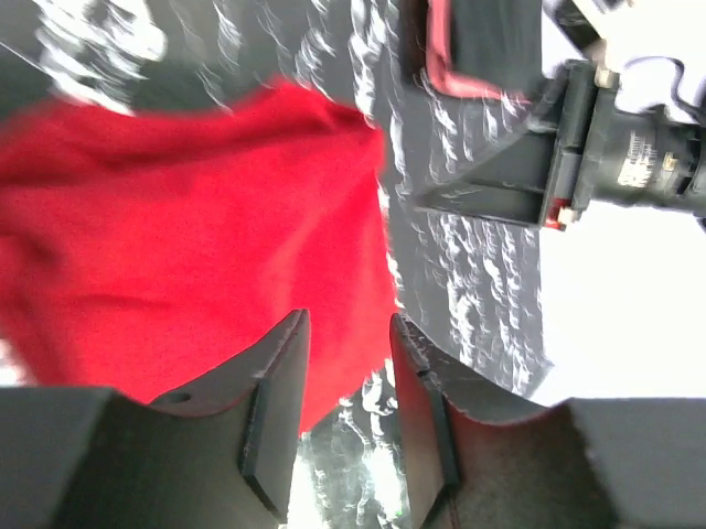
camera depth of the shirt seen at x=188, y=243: 252 mm.
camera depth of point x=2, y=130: 201 mm.
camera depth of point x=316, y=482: 372 mm.
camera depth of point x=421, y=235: 456 mm.
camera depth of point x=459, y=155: 497 mm.
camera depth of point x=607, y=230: 684 mm.
